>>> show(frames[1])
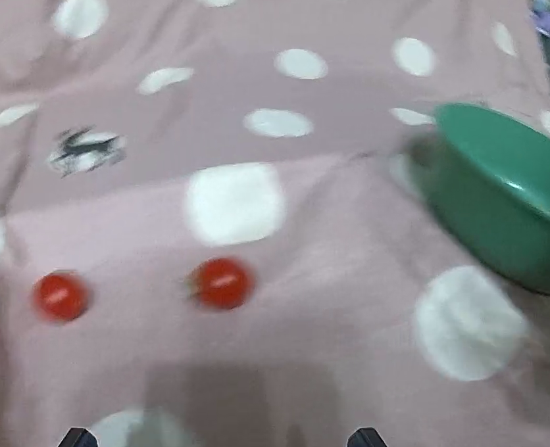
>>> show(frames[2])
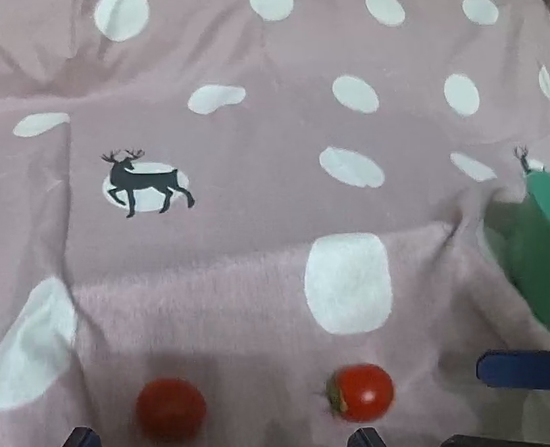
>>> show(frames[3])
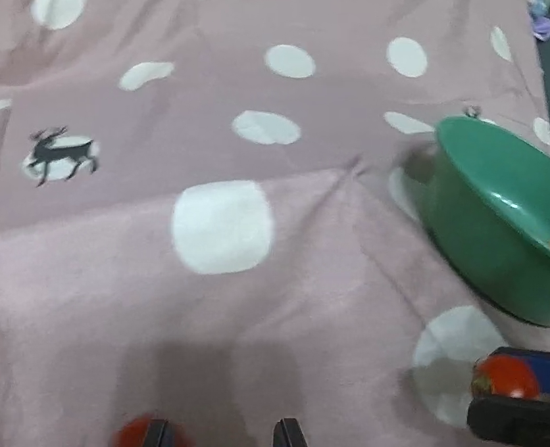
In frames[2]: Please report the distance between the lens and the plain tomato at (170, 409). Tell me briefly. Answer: It's about 14.9 centimetres away.
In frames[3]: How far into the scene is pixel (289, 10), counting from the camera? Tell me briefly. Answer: Somewhere near 55.4 centimetres.
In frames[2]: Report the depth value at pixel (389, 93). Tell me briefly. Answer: It's roughly 56.0 centimetres from the lens.
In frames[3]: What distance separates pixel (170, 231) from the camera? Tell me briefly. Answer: I'd estimate 23.9 centimetres.
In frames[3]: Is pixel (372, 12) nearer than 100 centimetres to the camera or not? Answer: Yes
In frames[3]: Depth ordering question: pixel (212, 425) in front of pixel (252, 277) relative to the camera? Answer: Yes
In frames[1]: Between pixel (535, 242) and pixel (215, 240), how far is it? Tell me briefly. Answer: My estimate is 21.9 centimetres.
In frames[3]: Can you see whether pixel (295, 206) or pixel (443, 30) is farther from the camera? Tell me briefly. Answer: Pixel (443, 30) is the farther one.
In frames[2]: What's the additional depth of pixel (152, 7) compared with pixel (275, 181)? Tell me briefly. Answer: It's 9.2 centimetres deeper.
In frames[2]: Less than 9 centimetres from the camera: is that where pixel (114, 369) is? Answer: No
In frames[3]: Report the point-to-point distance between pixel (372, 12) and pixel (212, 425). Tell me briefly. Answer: 63.7 centimetres
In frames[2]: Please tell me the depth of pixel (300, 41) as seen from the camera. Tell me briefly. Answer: Approximately 52.7 centimetres.
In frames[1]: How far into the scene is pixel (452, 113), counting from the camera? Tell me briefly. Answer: That's 34.8 centimetres.
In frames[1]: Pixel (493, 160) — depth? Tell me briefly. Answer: It's roughly 38.3 centimetres from the lens.
